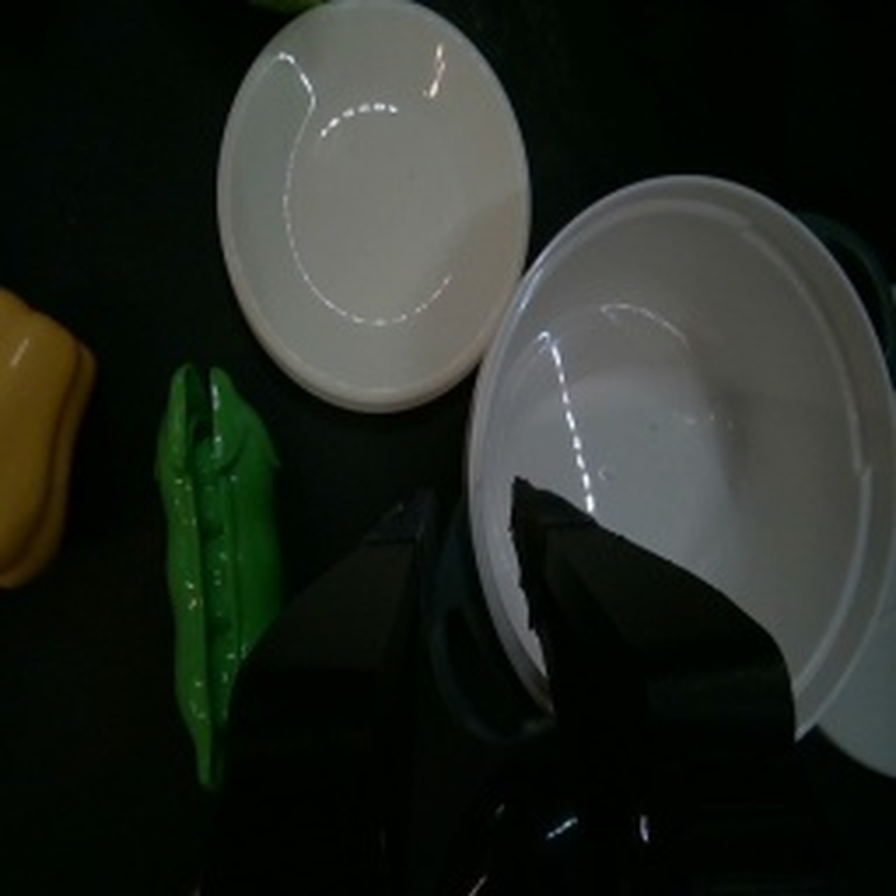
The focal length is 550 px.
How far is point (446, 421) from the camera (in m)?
0.181
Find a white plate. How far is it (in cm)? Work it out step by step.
Pixel: (376, 176)
Endpoints: (218, 204), (526, 204)
Size in the image = 526 - 218 = 308 px
Real size ~ 9.6 cm
Depth = focal length * real size / size in the image = 550 * 9.6 / 308 = 17.1 cm
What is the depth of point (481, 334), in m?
0.174
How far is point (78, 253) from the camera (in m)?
0.171
